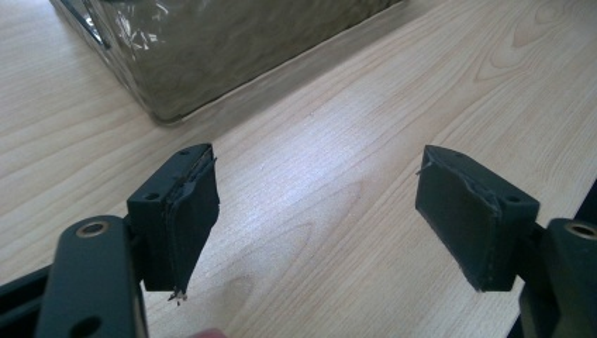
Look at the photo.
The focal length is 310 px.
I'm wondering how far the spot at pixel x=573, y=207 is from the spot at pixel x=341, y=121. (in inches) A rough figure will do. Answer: ~6 in.
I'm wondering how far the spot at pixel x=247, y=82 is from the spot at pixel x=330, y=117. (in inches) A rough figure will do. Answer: ~2 in.
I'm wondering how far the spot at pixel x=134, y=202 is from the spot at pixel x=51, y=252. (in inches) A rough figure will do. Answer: ~4 in.
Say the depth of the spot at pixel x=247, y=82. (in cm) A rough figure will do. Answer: ~20 cm.
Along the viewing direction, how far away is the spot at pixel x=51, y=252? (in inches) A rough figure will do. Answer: ~5 in.
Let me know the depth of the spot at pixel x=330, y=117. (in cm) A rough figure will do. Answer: ~19 cm.
